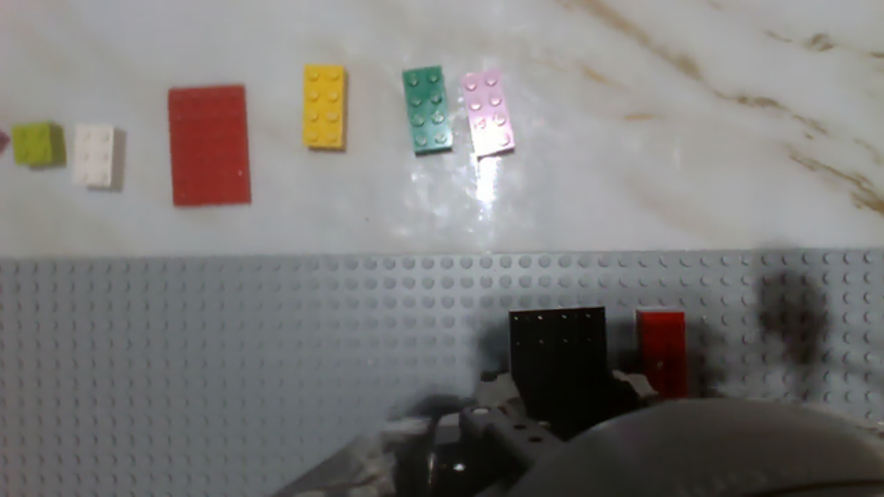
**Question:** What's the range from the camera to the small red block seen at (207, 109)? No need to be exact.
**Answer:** Roughly 26 cm from the viewpoint.

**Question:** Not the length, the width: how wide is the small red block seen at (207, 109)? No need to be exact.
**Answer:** I'd say 3 cm.

